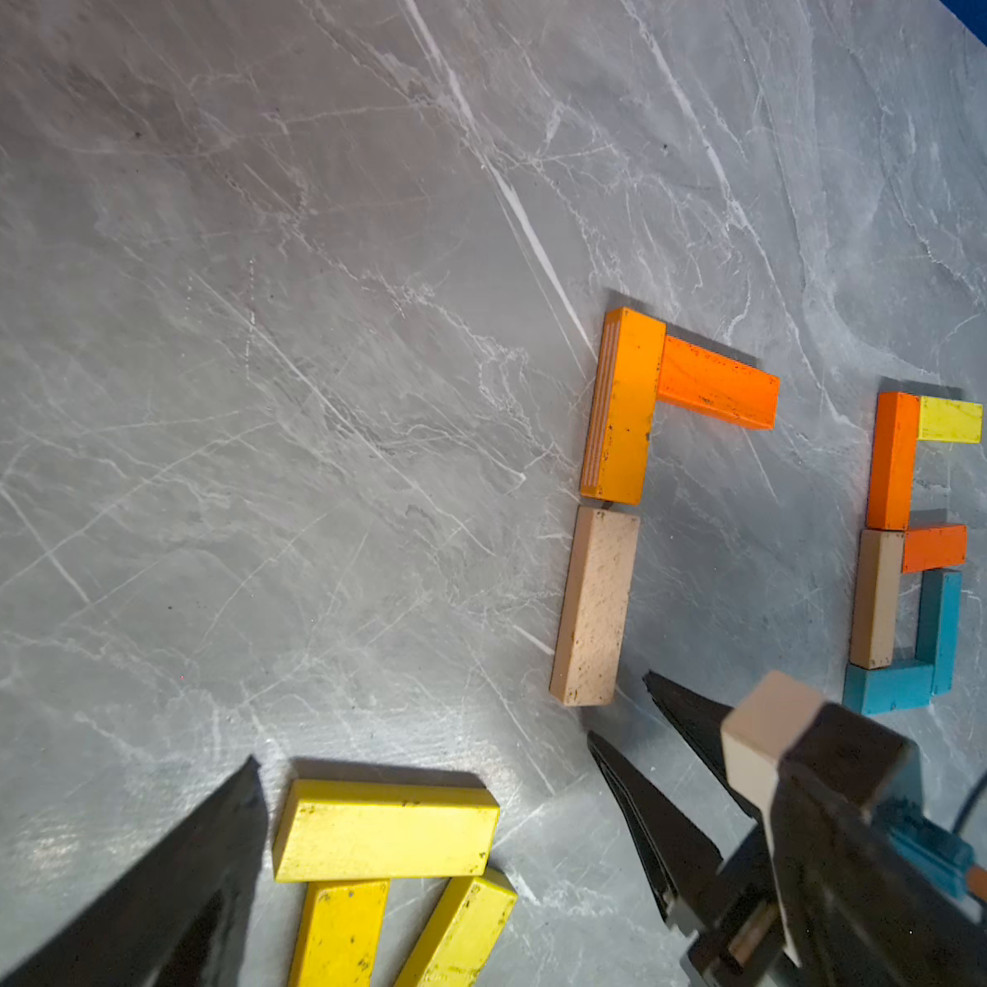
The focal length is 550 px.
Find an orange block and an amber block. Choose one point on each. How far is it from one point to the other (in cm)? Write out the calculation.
Orange block: at (718, 389), depth ≈ 29.5 cm
Amber block: at (623, 406), depth ≈ 26.6 cm
Difference across the image ≈ 5.7 cm
Depth difference = 29.5 - 26.6 = 2.9 cm
Total distance = √(difference across the image² + depth difference²) = √(5.7² + 2.9²) = 6.4 cm
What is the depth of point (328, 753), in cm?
22.5
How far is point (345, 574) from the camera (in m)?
0.222
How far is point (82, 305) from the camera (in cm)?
17.8
